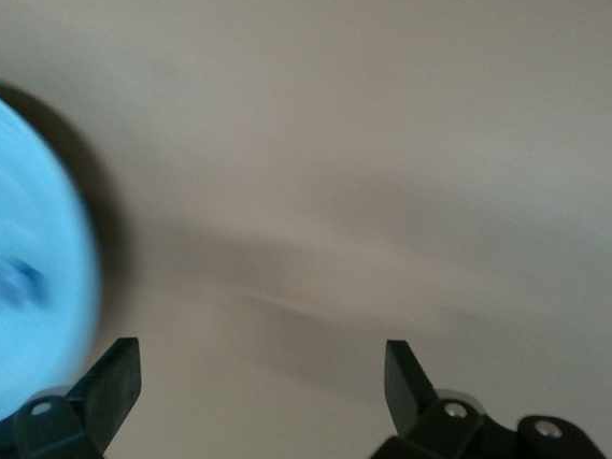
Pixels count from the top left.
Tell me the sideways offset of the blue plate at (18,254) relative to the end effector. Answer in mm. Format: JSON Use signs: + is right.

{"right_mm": -134}

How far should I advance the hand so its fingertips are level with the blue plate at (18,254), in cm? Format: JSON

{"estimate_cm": 5.9}

